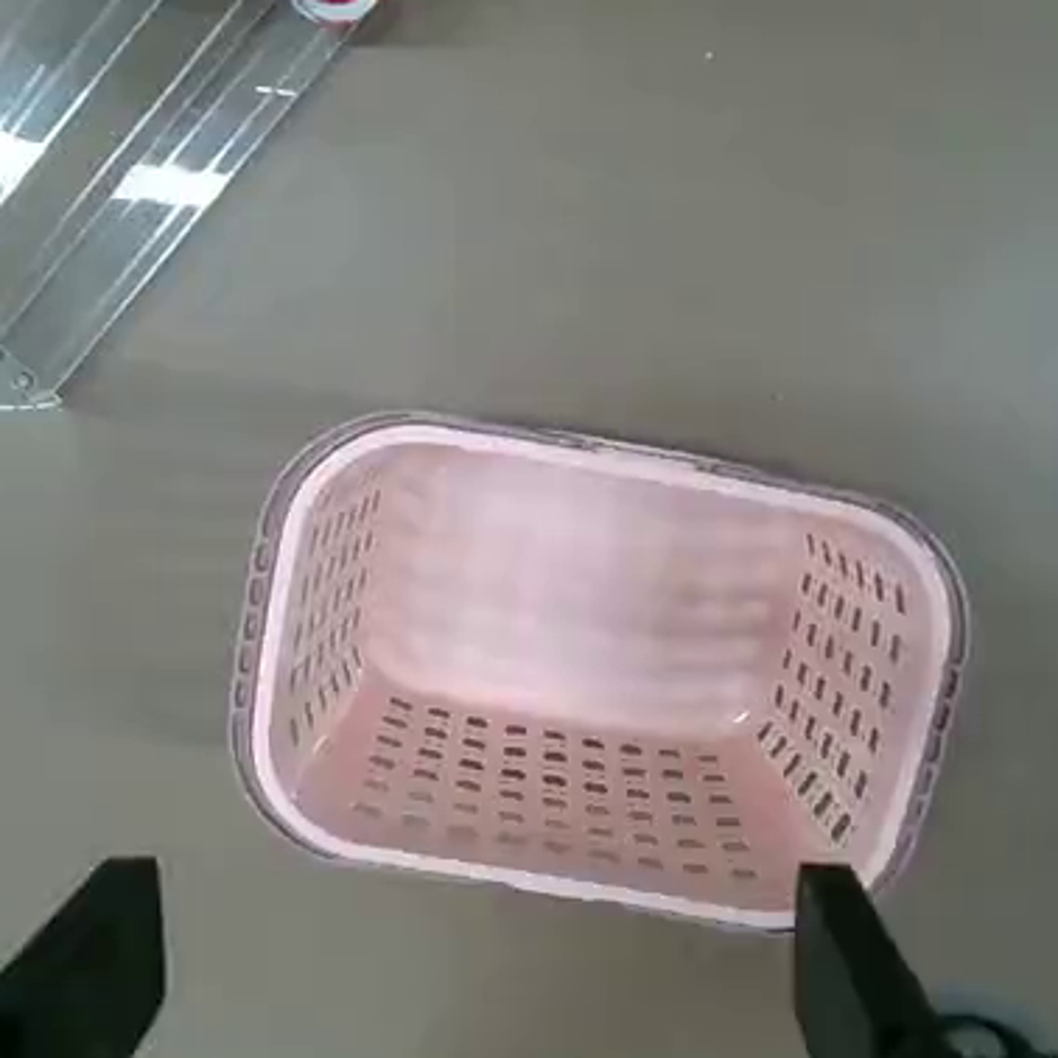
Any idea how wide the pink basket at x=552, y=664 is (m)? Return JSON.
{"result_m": 0.198}
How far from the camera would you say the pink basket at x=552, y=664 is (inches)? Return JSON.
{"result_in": 24.7}
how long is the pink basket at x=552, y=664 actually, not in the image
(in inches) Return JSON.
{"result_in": 11.7}
